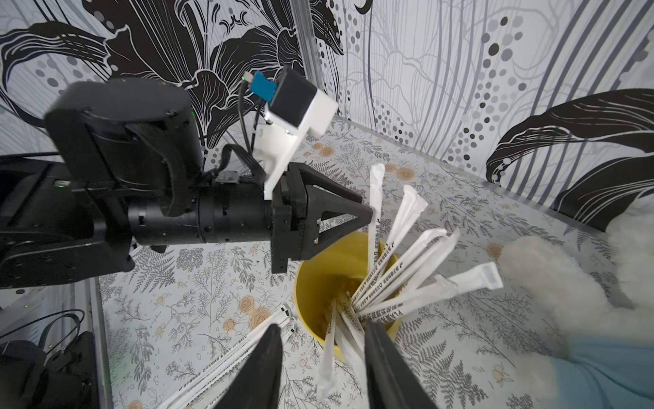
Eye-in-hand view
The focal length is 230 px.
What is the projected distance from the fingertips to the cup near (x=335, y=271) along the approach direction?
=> It's 18.3 centimetres.
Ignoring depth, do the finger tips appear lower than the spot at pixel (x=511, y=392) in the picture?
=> No.
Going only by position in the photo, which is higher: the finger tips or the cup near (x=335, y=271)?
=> The cup near (x=335, y=271) is higher in the photo.
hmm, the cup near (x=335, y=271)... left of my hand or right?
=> It's right for the cup near (x=335, y=271).
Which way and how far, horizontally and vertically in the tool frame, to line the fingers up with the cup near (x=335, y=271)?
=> It's 1.3 centimetres right and 13.2 centimetres down in the gripper's frame.
